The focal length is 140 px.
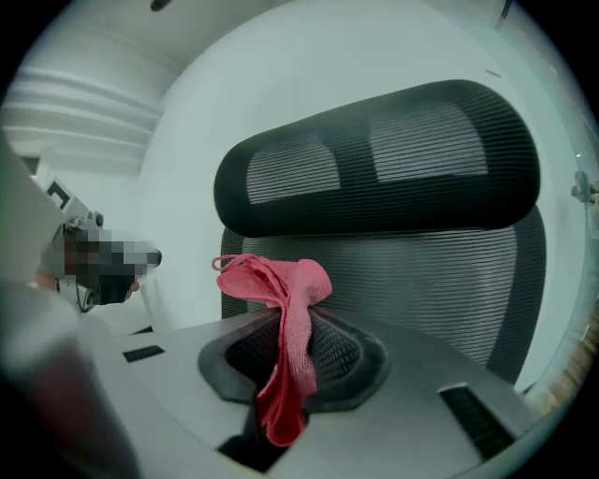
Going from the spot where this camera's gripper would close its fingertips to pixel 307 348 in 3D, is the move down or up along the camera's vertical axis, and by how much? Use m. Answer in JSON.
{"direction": "down", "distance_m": 0.028}

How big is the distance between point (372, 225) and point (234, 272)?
0.15 m

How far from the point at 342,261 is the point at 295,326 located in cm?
10.3

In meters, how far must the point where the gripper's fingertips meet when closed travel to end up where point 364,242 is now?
0.11

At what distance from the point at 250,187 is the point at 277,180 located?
3.7 centimetres

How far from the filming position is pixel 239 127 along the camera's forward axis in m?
0.35

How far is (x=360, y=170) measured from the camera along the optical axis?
13.1 centimetres

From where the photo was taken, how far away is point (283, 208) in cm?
17.3

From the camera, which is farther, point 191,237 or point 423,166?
point 191,237

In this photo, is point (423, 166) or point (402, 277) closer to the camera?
point (423, 166)

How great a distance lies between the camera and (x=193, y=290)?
43.4 cm

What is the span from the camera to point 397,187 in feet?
0.38

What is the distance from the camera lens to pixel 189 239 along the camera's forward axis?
0.45m

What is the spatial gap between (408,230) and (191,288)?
0.64 metres

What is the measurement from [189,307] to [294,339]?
1.944 ft

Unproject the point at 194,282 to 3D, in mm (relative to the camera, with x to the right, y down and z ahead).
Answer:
(-384, 164, 434)

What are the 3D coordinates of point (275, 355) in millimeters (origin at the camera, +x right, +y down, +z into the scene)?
(-18, 88, 86)

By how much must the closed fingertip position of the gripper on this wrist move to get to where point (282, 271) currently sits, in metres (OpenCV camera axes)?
(-0.007, -0.026, 0.003)

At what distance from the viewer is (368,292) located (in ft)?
0.48

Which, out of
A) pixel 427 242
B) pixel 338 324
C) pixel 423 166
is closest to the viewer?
pixel 338 324

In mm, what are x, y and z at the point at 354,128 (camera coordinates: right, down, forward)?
(61, -122, 130)

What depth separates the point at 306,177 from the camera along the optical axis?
156mm

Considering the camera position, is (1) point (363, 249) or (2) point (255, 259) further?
(1) point (363, 249)

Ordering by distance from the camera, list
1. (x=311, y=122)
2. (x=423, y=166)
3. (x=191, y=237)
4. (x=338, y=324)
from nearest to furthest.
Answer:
(x=338, y=324), (x=423, y=166), (x=311, y=122), (x=191, y=237)

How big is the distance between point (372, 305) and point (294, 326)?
10.3cm

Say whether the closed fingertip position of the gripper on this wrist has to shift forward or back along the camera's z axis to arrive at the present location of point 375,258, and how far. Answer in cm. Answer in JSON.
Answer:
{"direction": "forward", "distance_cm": 4.3}

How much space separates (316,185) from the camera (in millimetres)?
154
